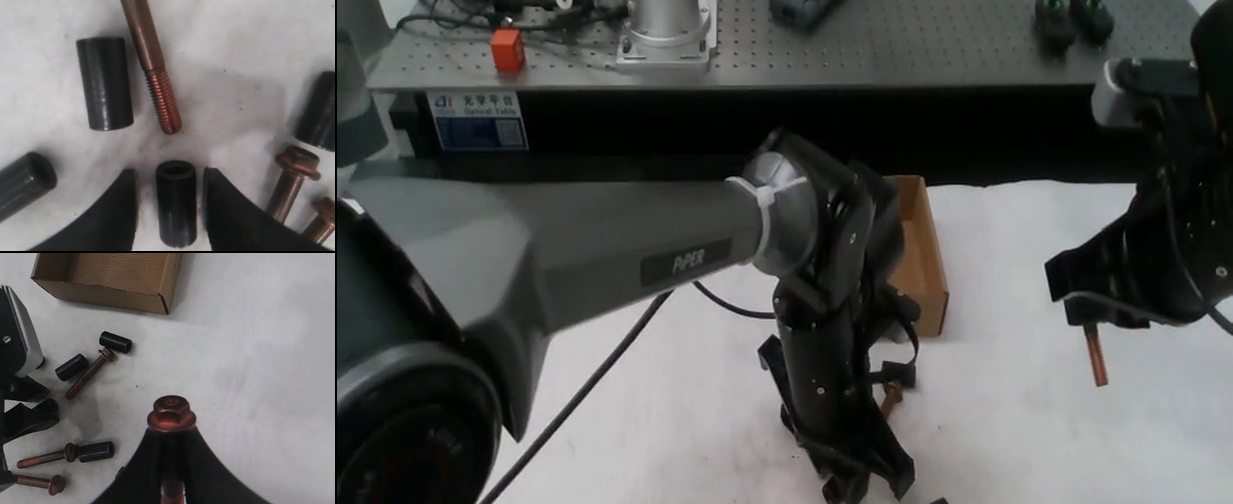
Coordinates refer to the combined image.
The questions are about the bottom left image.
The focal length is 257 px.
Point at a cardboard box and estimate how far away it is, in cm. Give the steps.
Position in the image: (100, 295)
Opposite edges: (34, 264), (176, 284)
Size in the image = sqrt((176 - 34)^2 + (284 - 264)^2) = 143 px
Actual size ≈ 15.2 cm
Depth = focal length * actual size / size in the image = 257 * 15.2 / 143 = 27.3 cm
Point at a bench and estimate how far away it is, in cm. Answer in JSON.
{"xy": [262, 357], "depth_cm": 28.0}
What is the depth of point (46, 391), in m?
0.293
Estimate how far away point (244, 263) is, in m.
0.299
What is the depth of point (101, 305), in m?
0.310
